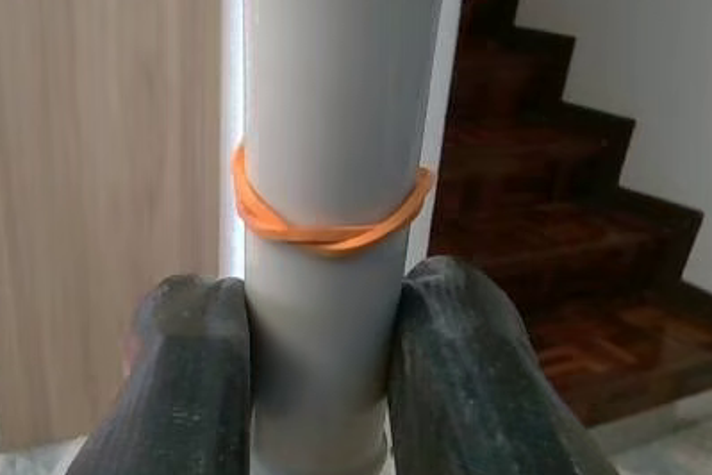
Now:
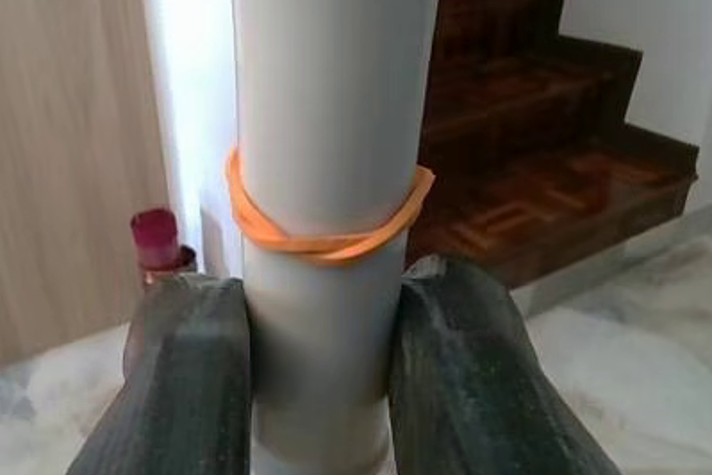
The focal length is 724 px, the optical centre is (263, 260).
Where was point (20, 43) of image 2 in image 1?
[101, 140]
